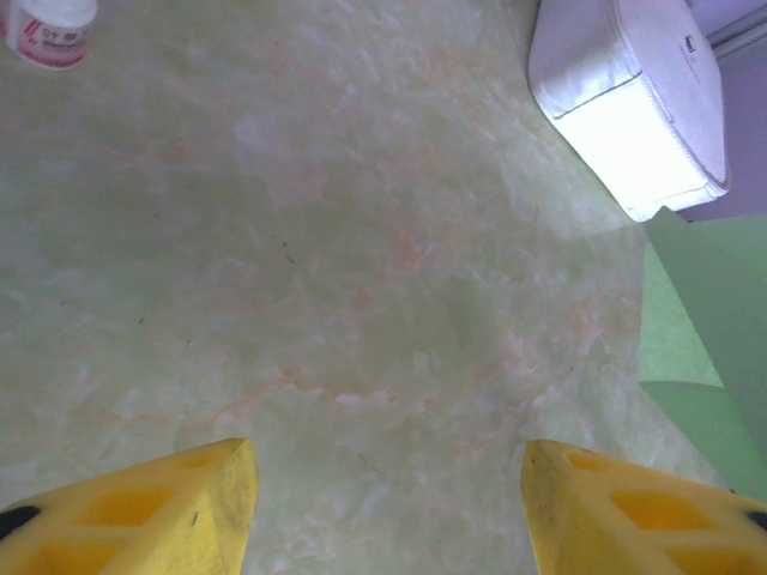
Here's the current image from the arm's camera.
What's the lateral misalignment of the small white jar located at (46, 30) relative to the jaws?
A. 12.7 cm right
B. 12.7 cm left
B
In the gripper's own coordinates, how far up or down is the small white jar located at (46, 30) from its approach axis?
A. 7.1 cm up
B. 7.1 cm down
A
